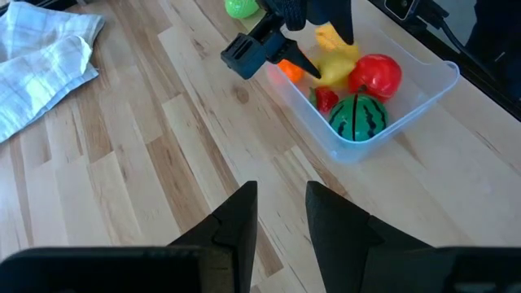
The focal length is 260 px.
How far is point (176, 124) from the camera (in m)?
0.370
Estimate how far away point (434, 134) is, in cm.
31.0
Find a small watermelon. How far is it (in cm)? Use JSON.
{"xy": [359, 114], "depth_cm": 27.6}
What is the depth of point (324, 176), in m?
0.309
